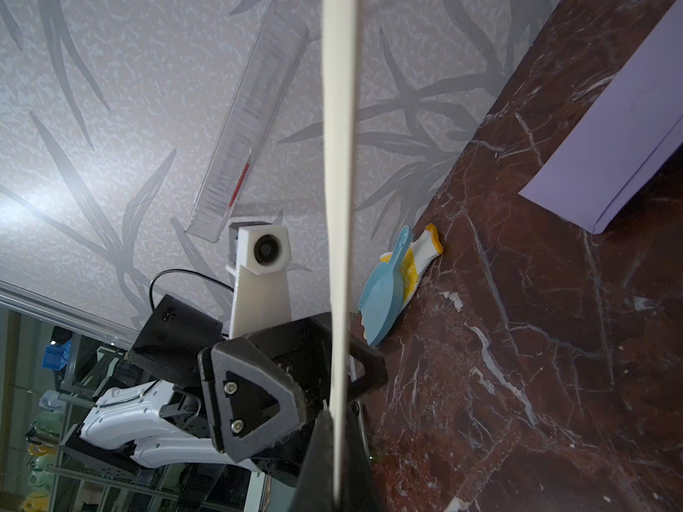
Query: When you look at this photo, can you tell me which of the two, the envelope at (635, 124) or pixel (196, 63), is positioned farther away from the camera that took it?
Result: pixel (196, 63)
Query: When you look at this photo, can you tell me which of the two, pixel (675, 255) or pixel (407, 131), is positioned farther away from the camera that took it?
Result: pixel (407, 131)
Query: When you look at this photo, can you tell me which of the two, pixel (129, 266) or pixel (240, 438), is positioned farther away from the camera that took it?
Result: pixel (129, 266)
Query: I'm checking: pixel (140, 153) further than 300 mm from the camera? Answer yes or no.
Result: yes
